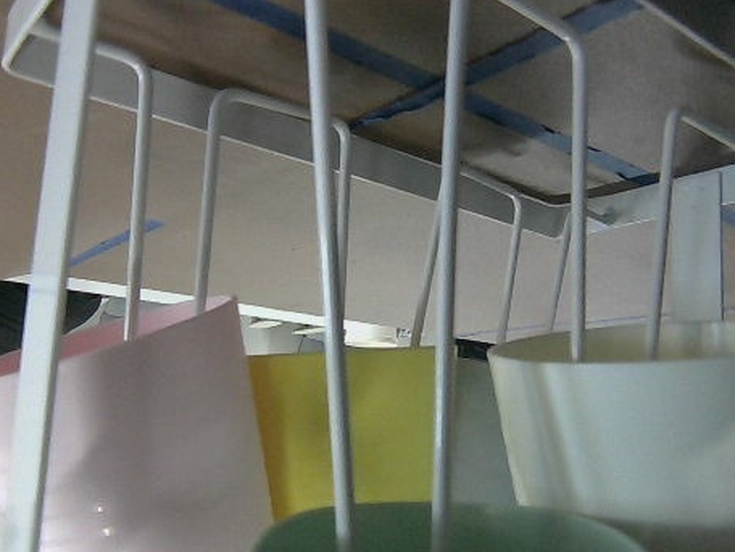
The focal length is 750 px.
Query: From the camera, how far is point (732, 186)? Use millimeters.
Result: 269 mm
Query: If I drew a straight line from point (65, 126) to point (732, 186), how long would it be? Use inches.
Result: 8.9 in
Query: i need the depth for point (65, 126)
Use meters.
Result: 0.145 m
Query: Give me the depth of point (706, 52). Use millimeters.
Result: 196 mm
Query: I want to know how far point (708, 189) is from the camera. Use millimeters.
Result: 277 mm
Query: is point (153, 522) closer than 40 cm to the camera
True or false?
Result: true
